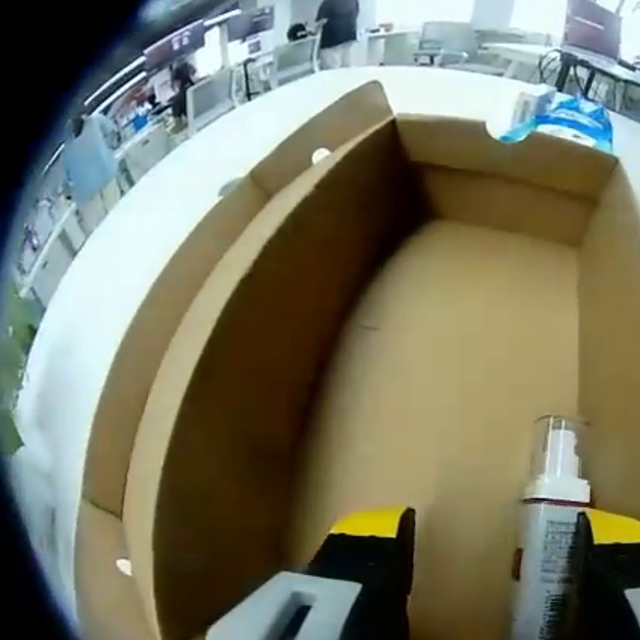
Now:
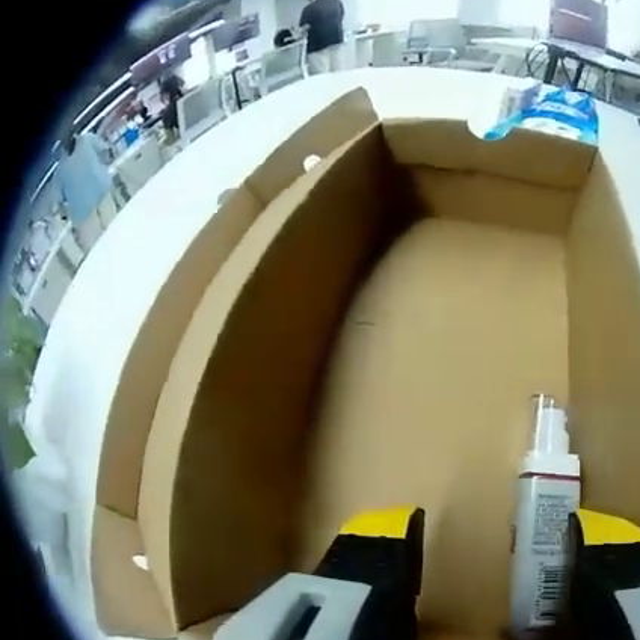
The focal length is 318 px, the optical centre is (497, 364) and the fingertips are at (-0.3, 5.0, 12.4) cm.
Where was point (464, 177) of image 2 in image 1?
[477, 180]
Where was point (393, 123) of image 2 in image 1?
[407, 118]
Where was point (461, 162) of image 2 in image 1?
[475, 164]
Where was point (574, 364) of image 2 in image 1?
[584, 379]
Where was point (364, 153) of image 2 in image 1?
[375, 148]
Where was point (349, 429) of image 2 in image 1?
[346, 433]
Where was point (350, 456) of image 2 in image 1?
[346, 460]
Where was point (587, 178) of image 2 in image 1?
[605, 187]
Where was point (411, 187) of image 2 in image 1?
[422, 188]
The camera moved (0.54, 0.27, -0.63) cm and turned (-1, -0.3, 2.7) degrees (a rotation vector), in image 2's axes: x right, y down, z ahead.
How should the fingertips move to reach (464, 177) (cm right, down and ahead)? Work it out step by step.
In image 1: (477, 180)
Lens distortion: too large to triangulate
Depth by eye ≈ 19.9 cm
Right of the camera ≈ -2.4 cm
Down from the camera ≈ -13.5 cm
Offset = (right, down, depth) - fingertips = (-2.4, -13.5, 19.9) - (-0.3, 5.0, 12.4) = (-2.1, -18.5, 7.5) cm
If I closed now, would that point be between the fingertips? no
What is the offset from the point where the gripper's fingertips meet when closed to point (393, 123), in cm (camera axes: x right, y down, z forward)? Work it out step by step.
In image 1: (407, 118)
Lens distortion: too large to triangulate
Depth by eye ≈ 15.8 cm
Right of the camera ≈ -6.9 cm
Down from the camera ≈ -16.1 cm
Offset = (right, down, depth) - fingertips = (-6.9, -16.1, 15.8) - (-0.3, 5.0, 12.4) = (-6.6, -21.1, 3.4) cm
If I closed now, would that point be between the fingertips? no
